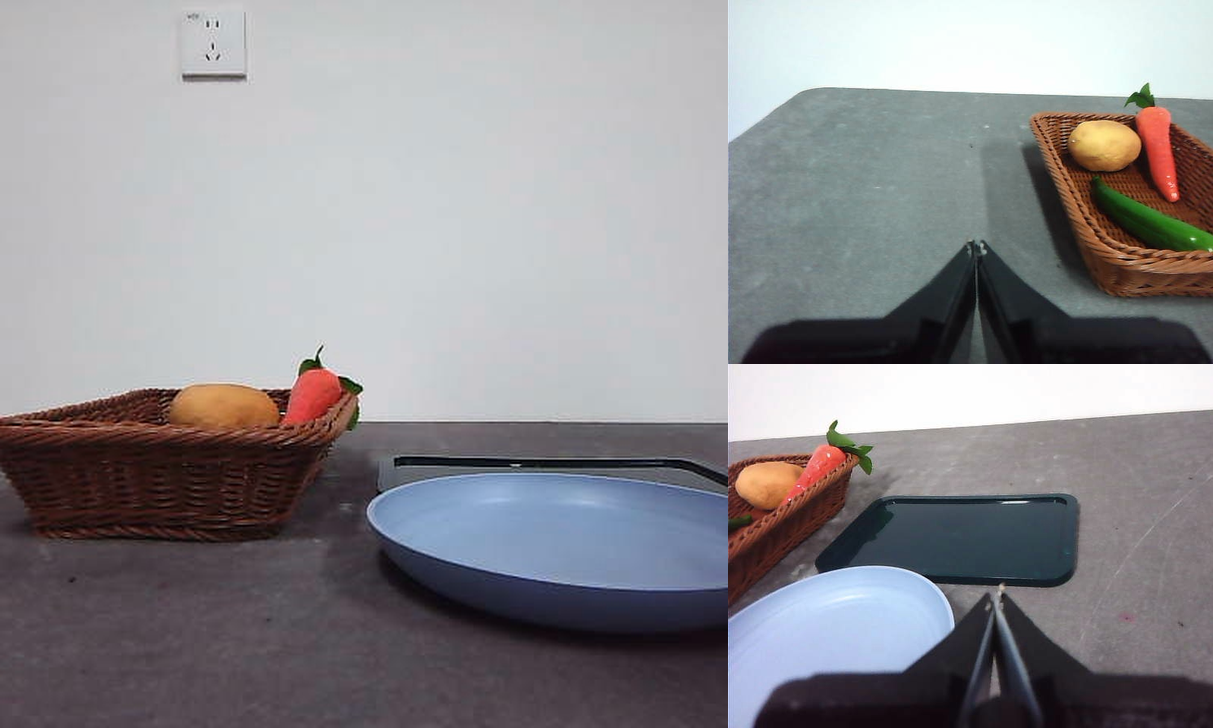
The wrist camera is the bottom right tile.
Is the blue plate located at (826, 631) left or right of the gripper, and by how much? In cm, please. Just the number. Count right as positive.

-14.1

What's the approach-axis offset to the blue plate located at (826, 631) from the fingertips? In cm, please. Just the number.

15.4

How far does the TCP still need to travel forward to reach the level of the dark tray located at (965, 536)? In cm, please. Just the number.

26.4

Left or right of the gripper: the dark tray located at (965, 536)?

left

